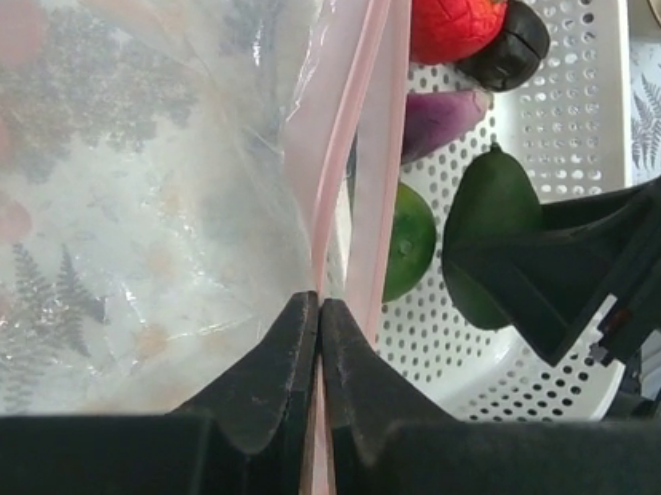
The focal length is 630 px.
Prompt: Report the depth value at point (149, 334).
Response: Approx. 33.9 cm

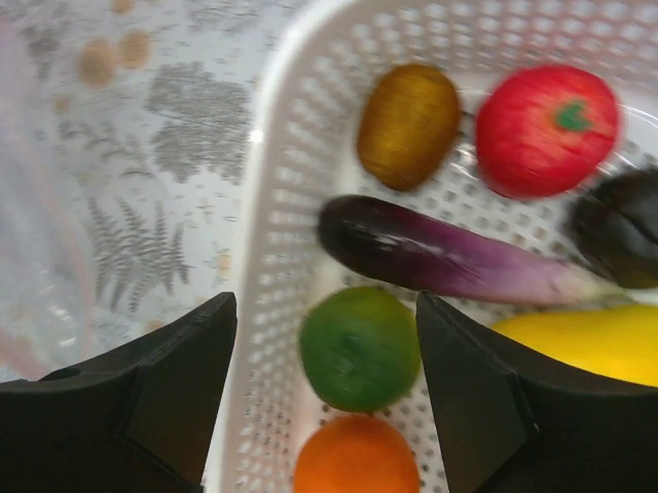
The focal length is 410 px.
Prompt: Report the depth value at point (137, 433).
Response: Approx. 7.5 cm

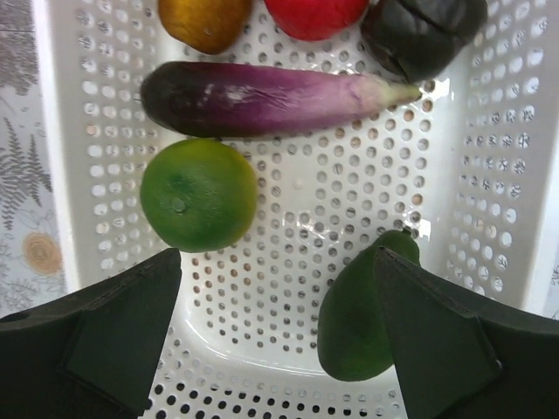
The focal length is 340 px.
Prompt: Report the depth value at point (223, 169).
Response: Approx. 20.2 cm

